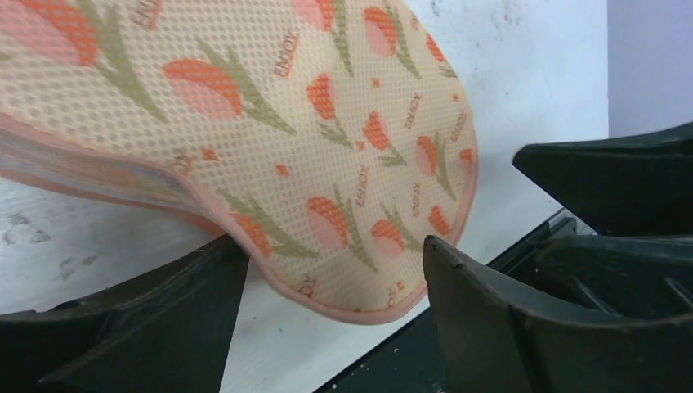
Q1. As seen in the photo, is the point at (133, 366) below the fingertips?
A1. yes

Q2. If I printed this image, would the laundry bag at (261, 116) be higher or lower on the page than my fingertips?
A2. higher

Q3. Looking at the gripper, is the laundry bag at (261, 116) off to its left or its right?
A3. left

